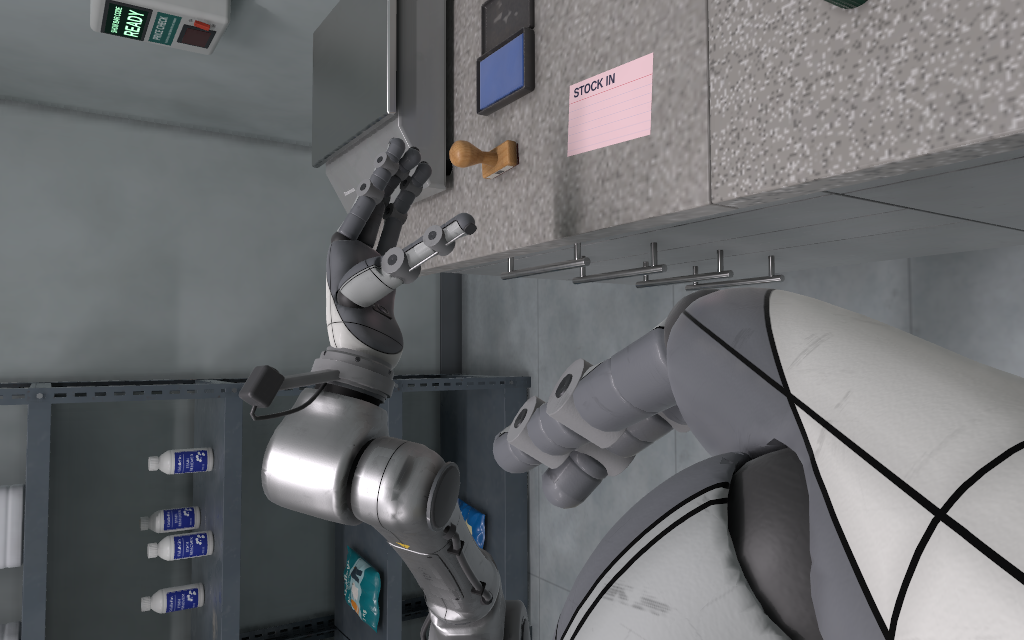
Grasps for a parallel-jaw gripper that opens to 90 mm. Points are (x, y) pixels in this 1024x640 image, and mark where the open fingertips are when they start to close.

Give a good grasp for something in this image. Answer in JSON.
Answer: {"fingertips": [[472, 137], [475, 177]]}

